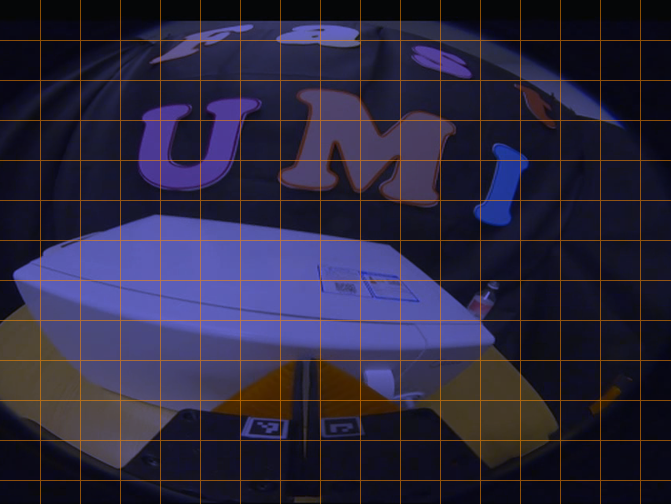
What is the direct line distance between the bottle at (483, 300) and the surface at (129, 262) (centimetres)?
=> roughly 69.0 cm
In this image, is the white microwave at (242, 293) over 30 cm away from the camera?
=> nope
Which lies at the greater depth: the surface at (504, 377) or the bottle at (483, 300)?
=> the bottle at (483, 300)
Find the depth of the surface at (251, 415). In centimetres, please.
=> roughly 7.3 cm
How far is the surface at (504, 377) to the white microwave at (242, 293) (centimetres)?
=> roughly 61.0 cm
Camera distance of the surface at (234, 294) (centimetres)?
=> roughly 15.5 cm
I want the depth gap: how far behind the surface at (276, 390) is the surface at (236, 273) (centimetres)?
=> roughly 8.9 cm
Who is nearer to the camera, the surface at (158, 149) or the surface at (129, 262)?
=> the surface at (129, 262)
